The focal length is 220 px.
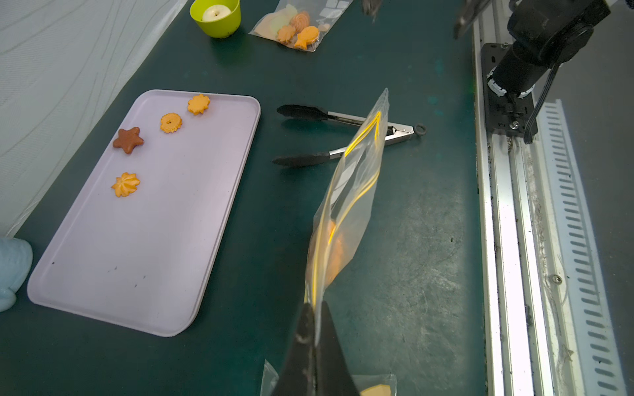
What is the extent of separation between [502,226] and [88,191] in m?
0.654

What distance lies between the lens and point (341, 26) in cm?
50.0

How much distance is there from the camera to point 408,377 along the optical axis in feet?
0.824

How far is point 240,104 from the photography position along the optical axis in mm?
433

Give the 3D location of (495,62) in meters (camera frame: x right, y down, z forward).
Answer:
(0.334, -0.221, 0.407)

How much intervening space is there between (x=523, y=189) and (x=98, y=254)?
0.642 m

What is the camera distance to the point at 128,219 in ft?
1.174

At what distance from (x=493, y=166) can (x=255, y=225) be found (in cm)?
37.5

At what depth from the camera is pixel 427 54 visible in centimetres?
44.3

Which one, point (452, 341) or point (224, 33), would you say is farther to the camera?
point (224, 33)

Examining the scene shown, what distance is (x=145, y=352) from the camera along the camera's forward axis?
0.284m

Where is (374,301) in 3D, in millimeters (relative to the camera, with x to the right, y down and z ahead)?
(78, 132, 284)

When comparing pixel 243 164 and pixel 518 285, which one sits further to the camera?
pixel 243 164

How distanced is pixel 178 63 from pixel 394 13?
50.1 centimetres

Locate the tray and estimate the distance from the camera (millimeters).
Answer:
(137, 257), 332 millimeters

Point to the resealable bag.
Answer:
(346, 205)

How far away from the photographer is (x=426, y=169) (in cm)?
34.8

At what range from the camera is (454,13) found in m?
0.484
